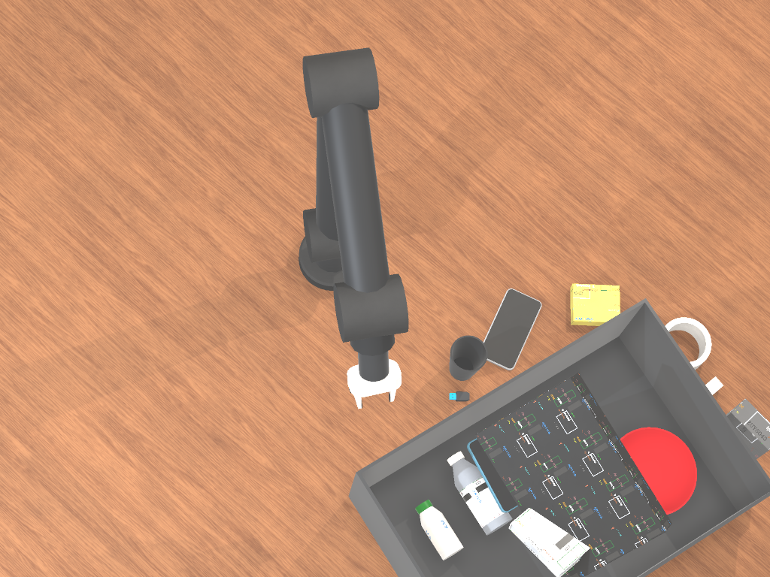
> how far away is the phone @ (510, 328) from the bottle @ (438, 530)
A. 0.12 m
B. 0.78 m
C. 0.22 m
D. 0.41 m
D.
> Give the depth of point (450, 371) relative to the camera.
A. 3.06 m
B. 1.54 m
A.
> Tell me the distance from the viewpoint to the bowl @ (663, 465).
A. 3.04 m
B. 6.38 m
A.
> What is the distance between point (315, 362) and the bowl @ (663, 465), measured point to point?
A. 0.67 m
B. 0.35 m
A.
> Can you tell how far the bottle @ (438, 530) is from the camera?
A. 13.10 m
B. 4.83 m
C. 7.95 m
D. 2.93 m
D.
> If I'm looking through this camera, how far away is the box @ (575, 473)?
A. 5.50 m
B. 1.44 m
C. 2.81 m
D. 0.74 m
C.
> camera to the phone @ (510, 328) distance pls
A. 1.91 m
B. 0.73 m
C. 3.09 m
D. 1.18 m
C.
